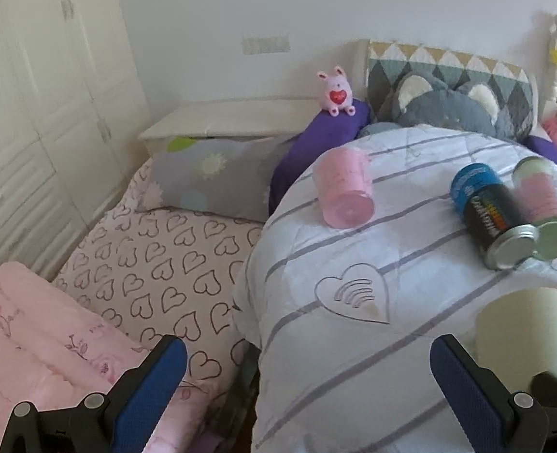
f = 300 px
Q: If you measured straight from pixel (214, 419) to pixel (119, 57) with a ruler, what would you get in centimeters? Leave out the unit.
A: 200
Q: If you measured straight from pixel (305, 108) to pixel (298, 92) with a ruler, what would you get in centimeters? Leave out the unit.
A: 15
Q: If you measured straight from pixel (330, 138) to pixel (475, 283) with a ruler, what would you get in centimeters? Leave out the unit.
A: 65
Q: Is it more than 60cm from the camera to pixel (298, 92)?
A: Yes
